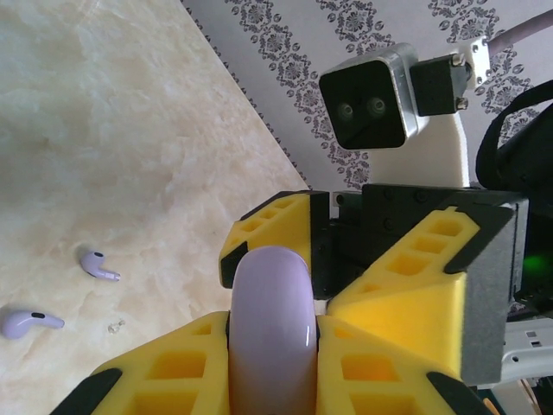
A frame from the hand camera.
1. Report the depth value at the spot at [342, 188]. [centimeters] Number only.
69.3
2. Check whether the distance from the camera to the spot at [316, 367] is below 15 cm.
yes
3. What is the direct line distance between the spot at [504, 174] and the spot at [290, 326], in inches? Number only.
7.1
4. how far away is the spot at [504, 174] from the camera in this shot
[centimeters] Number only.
18.9
